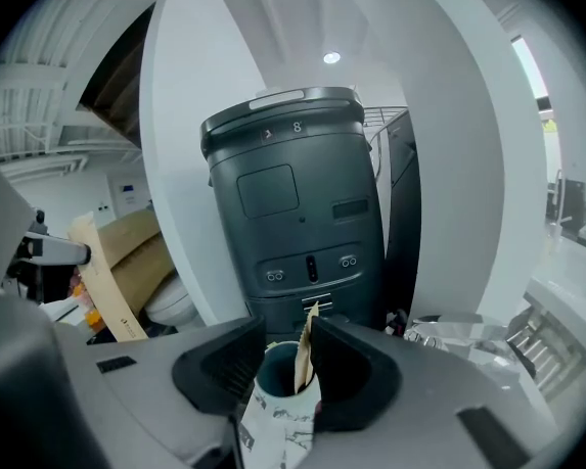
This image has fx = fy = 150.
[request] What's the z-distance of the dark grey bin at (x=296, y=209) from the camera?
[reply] 42.9cm.
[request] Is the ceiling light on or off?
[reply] The round ceiling light is on.
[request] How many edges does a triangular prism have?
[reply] Nine edges
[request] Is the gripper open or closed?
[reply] The gripper is partly closed, with its jaws around a white cup-like object.
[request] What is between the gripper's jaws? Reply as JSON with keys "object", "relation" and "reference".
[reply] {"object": "white cup-like container", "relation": "between", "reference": "gripper jaws"}
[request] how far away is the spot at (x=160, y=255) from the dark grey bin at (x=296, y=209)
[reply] 81.9cm.
